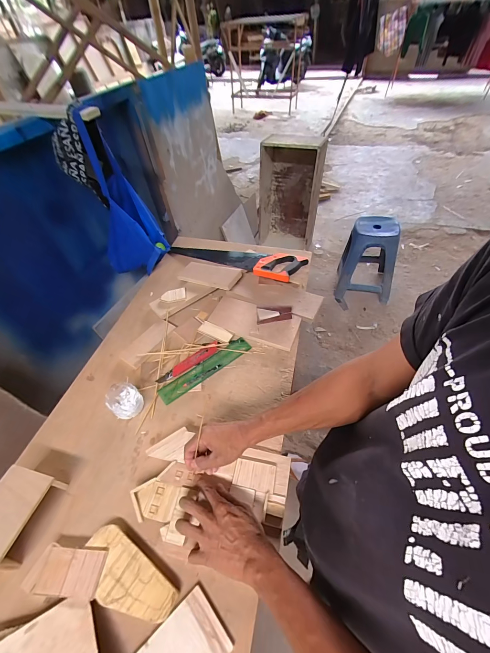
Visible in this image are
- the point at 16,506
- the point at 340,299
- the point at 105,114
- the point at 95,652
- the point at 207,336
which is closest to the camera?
the point at 95,652

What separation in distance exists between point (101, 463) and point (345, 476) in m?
0.484

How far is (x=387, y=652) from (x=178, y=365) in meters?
0.558

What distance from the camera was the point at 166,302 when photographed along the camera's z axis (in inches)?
31.72

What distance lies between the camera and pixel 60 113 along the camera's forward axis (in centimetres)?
69.1

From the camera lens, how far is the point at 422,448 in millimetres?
229

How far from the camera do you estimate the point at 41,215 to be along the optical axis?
0.842 m

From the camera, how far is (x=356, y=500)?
0.299 meters

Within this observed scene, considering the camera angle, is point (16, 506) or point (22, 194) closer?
point (16, 506)

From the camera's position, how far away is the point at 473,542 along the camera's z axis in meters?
0.176

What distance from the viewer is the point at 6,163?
0.744 m

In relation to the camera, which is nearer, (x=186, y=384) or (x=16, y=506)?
(x=16, y=506)

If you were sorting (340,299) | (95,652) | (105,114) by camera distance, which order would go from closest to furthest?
(95,652) → (105,114) → (340,299)

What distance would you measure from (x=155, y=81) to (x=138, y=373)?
1.092 metres

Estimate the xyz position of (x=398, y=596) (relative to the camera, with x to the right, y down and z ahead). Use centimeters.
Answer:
(11.5, 20.3, 20.8)

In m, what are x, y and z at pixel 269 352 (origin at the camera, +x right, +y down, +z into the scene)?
(0.063, 0.068, 0.730)

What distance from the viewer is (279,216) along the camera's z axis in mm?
2333

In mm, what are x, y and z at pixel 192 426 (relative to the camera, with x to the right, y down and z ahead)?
(-116, 219, 610)

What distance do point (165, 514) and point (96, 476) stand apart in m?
0.172

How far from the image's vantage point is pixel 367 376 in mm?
386

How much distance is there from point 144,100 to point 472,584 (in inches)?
54.11

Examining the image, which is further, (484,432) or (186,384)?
(186,384)

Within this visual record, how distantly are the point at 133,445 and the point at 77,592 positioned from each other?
226mm
